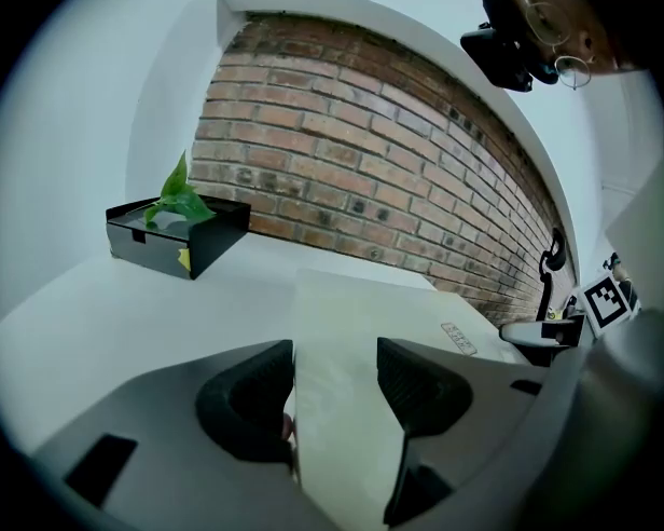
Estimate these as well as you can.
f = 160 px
Report the point-to-point distance between the point at (356, 235) and the point at (314, 254). Answer in cm. A rough figure will do.

around 14 centimeters

Depth ordering question: the green plant in front of the point at (425, 234) relative to the camera? (yes/no)
If it isn't there, say 'absent'.

yes

Depth reading at the brick wall seen at (401, 192), in cm? A rough figure will do. If it isn't there, say 'absent'.

around 44 centimeters

Estimate depth: the point at (290, 161). Answer in cm. A rough figure will do.

around 38 centimeters

